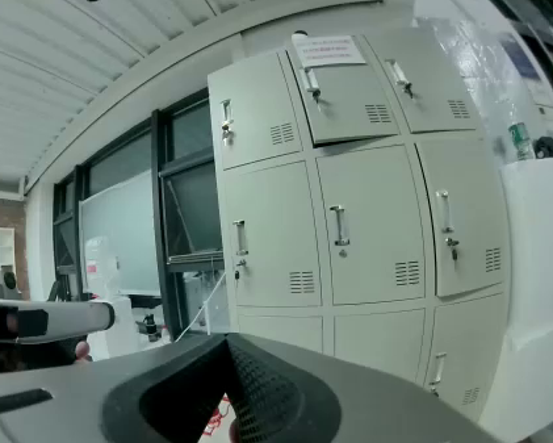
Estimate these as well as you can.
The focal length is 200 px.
From the viewpoint of this photo, the point at [357, 138] is 55.3 cm away.
In the real scene, the point at [327, 318] and the point at [116, 145] are separated by 282.6 cm, point to point.
The point at [351, 183] lies at roughly 55.5 cm from the camera.
The depth of the point at [393, 326] is 49.4 cm.
Of the point at [116, 145] and the point at [192, 91], the one farther from the camera is the point at [116, 145].
The vector from the point at [393, 326] to the point at [235, 241] has a length of 52.8 cm.
The distance between the lens and the point at [235, 241] is 61.0 cm.
